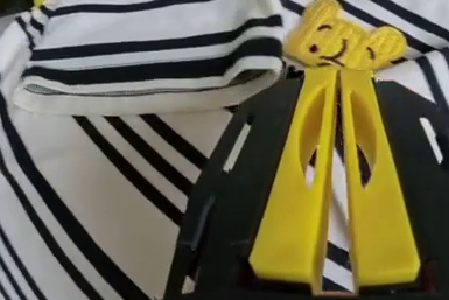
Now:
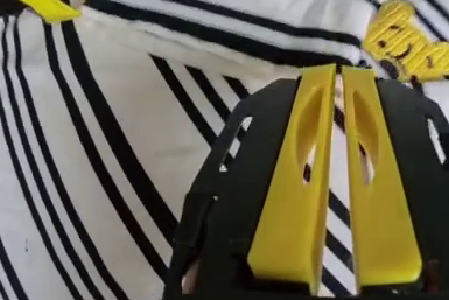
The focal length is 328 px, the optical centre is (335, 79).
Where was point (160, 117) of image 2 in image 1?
[106, 191]
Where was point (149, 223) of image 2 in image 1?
out of view
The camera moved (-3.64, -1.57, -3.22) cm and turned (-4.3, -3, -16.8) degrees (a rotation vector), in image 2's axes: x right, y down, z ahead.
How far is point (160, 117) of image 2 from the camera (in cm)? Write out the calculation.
In image 1: (106, 191)
Lens distortion: too large to triangulate
Depth by eye ≈ 27.2 cm
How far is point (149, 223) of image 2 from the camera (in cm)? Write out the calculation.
In image 1: out of view, so can't triangulate
Depth by eye ≈ 23.8 cm
